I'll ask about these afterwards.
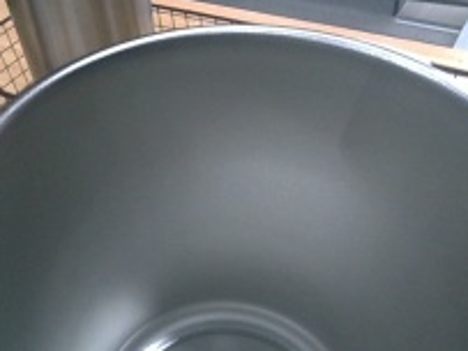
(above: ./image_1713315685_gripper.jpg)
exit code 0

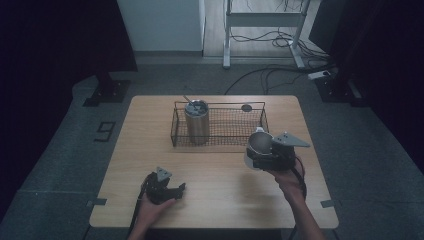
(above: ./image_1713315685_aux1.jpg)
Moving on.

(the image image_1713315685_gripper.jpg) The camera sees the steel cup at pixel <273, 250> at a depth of 11.6 cm.
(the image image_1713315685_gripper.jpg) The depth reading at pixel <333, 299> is 11.1 cm.
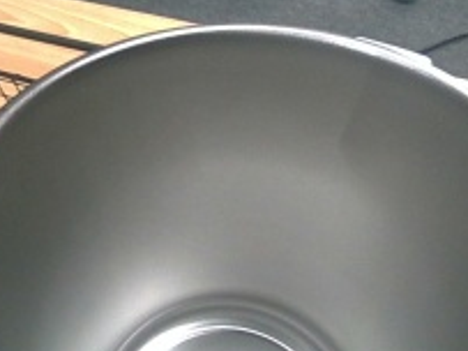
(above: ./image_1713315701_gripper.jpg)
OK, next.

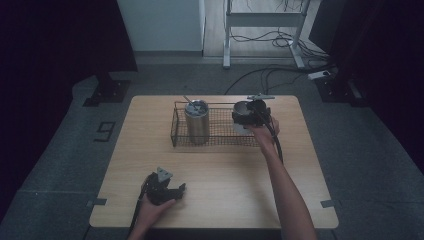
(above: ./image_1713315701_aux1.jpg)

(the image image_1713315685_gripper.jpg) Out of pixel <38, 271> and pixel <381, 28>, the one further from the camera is pixel <381, 28>.
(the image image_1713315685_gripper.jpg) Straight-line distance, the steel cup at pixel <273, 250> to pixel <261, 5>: 193.8 cm.
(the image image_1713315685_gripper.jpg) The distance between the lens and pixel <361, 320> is 10.6 cm.
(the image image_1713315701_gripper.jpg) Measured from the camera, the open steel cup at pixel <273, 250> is 11.6 cm away.
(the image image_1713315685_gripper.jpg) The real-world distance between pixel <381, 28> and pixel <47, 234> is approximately 183.0 cm.
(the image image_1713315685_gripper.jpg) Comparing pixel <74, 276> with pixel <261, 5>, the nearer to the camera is pixel <74, 276>.
